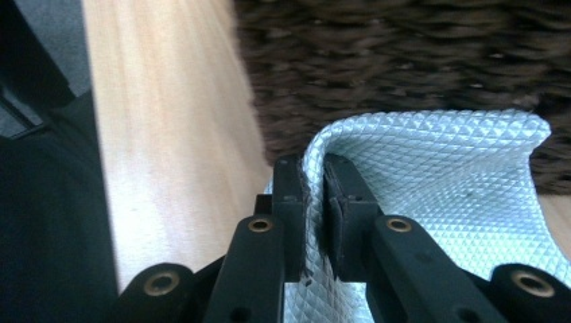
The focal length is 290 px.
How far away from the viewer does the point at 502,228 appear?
0.11 m

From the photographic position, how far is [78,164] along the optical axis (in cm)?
25.2

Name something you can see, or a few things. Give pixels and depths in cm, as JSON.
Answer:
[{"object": "pale blue quilted cloth", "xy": [431, 182], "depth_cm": 10.1}]

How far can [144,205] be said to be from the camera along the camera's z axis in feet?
0.48

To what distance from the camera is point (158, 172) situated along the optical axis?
0.15 m

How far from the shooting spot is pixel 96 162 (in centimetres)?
25.2

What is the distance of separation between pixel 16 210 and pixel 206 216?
0.17 meters

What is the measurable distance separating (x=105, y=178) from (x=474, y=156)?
164 millimetres

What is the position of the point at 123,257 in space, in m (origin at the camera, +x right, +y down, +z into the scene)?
(-0.076, 0.045, 0.137)

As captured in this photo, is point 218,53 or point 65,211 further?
point 65,211

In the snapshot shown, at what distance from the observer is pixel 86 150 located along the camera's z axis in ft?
0.84

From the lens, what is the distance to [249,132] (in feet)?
0.52

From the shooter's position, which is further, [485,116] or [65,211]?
[65,211]

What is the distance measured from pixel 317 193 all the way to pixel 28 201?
0.778 feet

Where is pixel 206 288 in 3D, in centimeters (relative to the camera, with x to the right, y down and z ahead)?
(-1.7, 2.7, 6.2)

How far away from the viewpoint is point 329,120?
0.289 feet

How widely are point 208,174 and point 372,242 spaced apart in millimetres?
103

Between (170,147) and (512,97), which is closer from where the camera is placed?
(512,97)
